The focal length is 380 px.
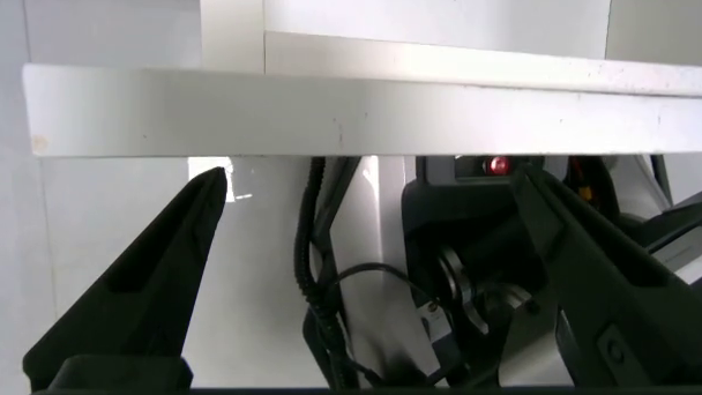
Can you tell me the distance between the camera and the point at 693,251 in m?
0.27

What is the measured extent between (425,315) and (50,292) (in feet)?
1.72

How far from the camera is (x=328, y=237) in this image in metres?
0.44

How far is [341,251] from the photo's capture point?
0.43 meters

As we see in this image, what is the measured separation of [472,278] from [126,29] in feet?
1.87

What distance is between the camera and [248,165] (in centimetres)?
56.3

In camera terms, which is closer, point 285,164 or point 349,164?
point 349,164

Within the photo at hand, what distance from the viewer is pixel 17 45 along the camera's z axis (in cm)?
46.6

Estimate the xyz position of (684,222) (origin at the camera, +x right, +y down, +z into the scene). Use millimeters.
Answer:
(258, 19, 291)

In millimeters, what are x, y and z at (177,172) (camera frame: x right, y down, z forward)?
(-251, -36, 540)

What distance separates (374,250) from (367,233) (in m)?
0.02

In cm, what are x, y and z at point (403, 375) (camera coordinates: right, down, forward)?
(6.3, 21.4, 44.7)

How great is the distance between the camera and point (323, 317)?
0.44 m

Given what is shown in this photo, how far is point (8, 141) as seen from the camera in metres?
0.48

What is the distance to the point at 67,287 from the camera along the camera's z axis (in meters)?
0.52

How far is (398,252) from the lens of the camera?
42.9 centimetres

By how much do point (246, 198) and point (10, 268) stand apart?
1.070ft

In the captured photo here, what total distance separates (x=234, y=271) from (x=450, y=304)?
334mm

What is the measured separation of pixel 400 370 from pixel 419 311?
7.4 cm

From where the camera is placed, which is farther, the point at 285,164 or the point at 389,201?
the point at 285,164
